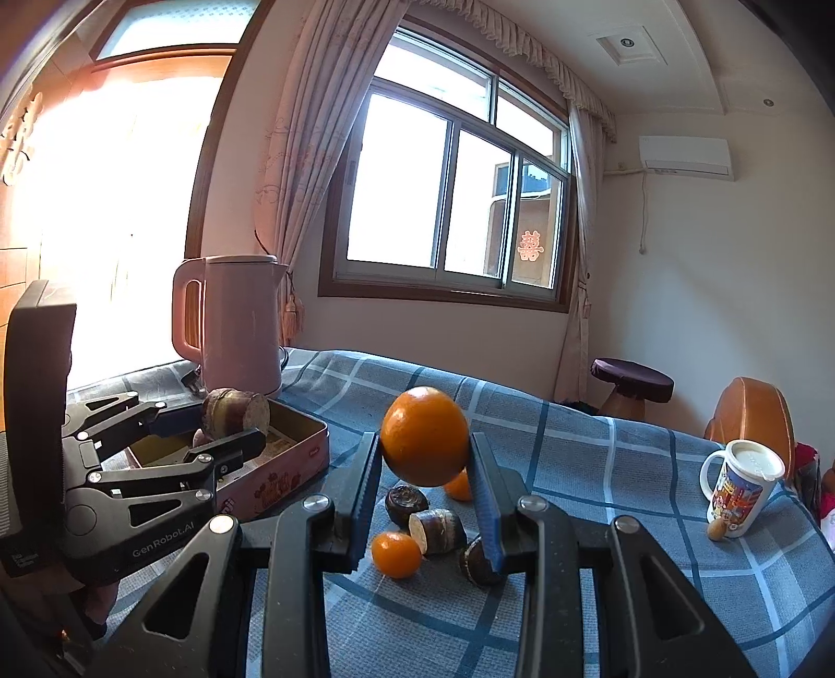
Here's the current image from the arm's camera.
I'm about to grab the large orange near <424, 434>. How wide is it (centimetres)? 3.2 cm
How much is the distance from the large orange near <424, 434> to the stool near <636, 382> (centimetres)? 200.9 cm
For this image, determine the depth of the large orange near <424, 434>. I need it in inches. 4.3 in
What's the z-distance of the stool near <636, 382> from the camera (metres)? 1.629 m
